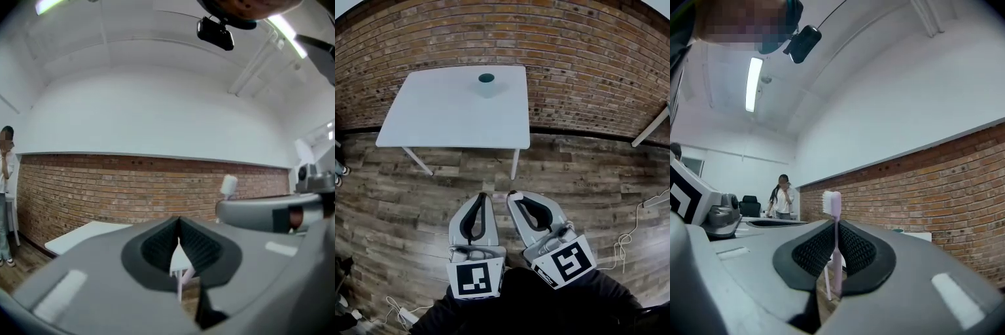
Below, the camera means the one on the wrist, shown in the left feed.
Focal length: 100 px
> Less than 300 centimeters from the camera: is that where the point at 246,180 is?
Yes
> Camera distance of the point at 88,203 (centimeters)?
83.1
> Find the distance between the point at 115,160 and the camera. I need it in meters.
0.966
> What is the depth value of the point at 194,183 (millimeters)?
1019
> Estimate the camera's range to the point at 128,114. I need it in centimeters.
93.3
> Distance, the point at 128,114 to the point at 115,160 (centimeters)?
50.3
